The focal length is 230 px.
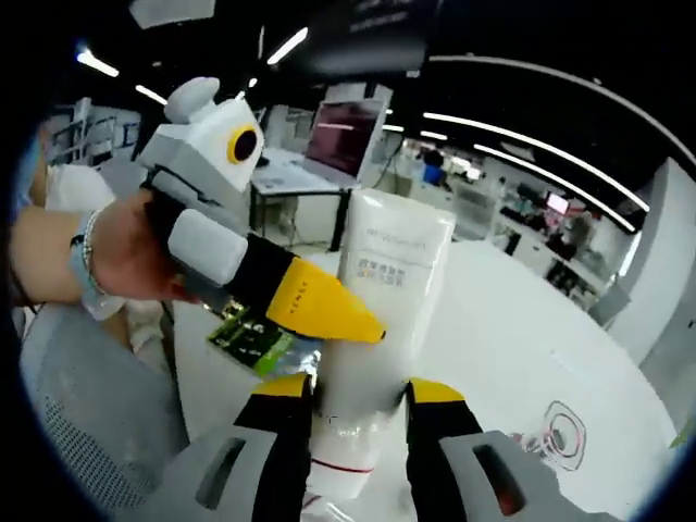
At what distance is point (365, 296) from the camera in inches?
3.48

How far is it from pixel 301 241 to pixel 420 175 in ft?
6.123

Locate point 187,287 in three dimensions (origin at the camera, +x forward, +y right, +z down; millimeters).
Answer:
(108, -102, 10)

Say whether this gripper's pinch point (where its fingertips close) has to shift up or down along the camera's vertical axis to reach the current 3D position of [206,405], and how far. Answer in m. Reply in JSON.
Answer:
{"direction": "down", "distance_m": 0.084}

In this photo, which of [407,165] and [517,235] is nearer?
[517,235]

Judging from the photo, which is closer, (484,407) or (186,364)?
(186,364)

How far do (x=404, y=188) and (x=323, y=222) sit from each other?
167.4cm

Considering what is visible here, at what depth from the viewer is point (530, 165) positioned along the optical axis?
11.934ft

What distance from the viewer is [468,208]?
185.3cm

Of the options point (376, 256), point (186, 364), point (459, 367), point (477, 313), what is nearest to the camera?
point (376, 256)

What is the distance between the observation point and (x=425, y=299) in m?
0.088

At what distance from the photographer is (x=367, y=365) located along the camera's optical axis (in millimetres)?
91

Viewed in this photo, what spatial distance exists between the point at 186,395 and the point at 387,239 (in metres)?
0.258

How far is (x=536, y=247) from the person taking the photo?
5.849 feet

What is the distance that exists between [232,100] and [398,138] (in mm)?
4976

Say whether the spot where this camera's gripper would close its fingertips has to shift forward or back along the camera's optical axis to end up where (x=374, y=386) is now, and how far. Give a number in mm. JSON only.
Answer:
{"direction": "back", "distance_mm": 36}

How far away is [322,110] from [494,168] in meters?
5.113

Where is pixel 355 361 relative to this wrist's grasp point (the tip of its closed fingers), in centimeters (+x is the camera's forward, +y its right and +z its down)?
(-3.7, -1.4, -1.8)

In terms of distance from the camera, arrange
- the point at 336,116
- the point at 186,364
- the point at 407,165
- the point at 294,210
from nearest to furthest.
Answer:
the point at 186,364, the point at 336,116, the point at 294,210, the point at 407,165

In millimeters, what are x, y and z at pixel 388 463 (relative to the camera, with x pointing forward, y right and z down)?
(168, 28, 191)

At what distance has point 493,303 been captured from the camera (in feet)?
1.615

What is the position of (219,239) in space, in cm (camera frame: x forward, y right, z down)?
(7.1, -5.1, -1.1)

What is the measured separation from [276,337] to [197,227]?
0.774ft

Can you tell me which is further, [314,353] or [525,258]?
[525,258]

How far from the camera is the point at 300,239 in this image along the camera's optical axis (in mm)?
2085

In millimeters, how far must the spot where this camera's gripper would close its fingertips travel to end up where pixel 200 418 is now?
198

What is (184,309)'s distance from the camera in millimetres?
265
